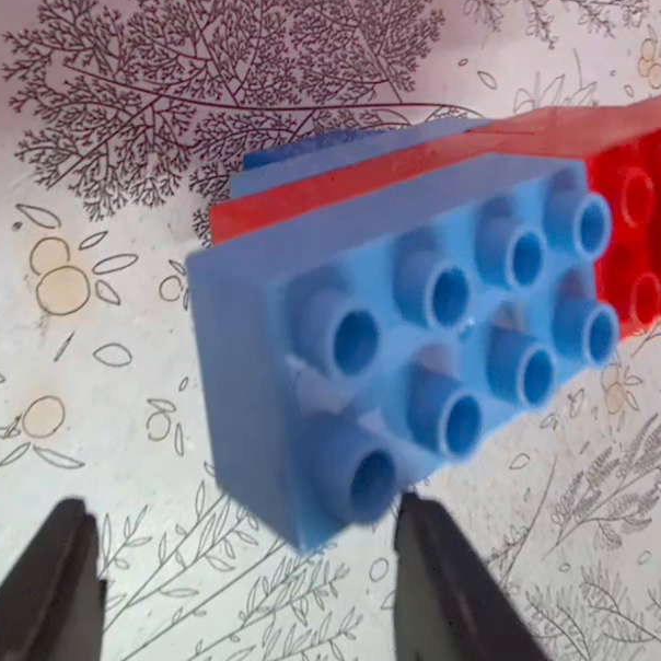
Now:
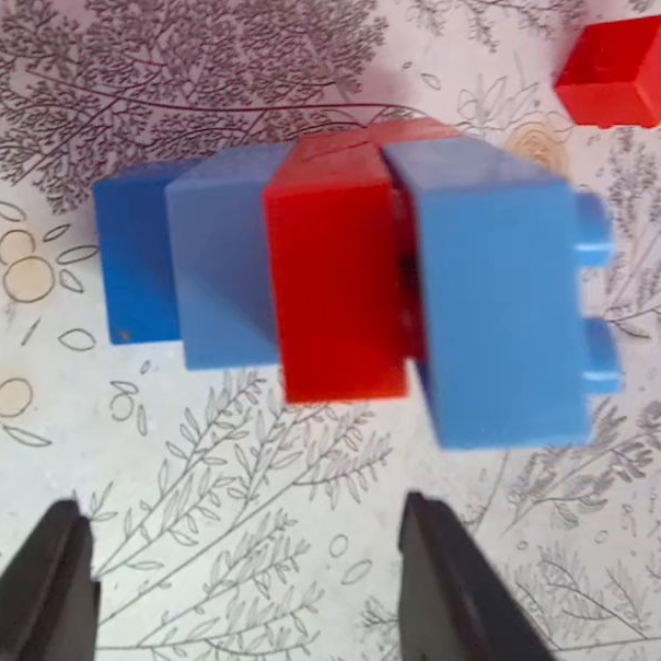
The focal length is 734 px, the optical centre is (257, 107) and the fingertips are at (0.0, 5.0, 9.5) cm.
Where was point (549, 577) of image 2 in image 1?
[591, 599]
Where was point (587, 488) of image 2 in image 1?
[631, 507]
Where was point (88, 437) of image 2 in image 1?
[122, 458]
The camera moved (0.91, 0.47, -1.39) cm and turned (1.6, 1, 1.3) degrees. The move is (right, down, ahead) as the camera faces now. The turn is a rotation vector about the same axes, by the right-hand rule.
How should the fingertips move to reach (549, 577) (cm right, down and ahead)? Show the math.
Same point in image 1: (591, 599)
Lens distortion: small
Corrected for the turn = (591, 599) rotated by (-1.6, -1, -1.3) degrees = (593, 617)
Parallax in x = 593 - 549 = 44 px
Pixels from centre = 593 - 257 = 336 px
Depth = (focal length × move right - pixels from centre × move ahead) / parallax = (734 × 0.91 - 336 × (-1.39)) / 44 = (667.94 - (-467.04)) / 44 = 1134.98 / 44 = 25.8 cm
Right of the camera ≈ 10.4 cm
Down from the camera ≈ 15.4 cm
Offset = (right, down, depth) - fingertips = (10.4, 15.4, 25.8) - (0.0, 5.0, 9.5) = (10.4, 10.4, 16.3) cm
Between the fingers? no
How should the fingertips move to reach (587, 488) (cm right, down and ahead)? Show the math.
Same point in image 1: (631, 507)
Lens distortion: small
Corrected for the turn = (631, 507) rotated by (-1.6, -1, -1.3) degrees = (630, 522)
Parallax in x = 630 - 587 = 43 px
Pixels from centre = 630 - 257 = 373 px
Depth = (focal length × move right - pixels from centre × move ahead) / parallax = (734 × 0.91 - 373 × (-1.39)) / 43 = (667.94 - (-518.47)) / 43 = 1186.41 / 43 = 27.6 cm
Right of the camera ≈ 12.5 cm
Down from the camera ≈ 13.4 cm
Offset = (right, down, depth) - fingertips = (12.5, 13.4, 27.6) - (0.0, 5.0, 9.5) = (12.5, 8.4, 18.1) cm
Between the fingers? no
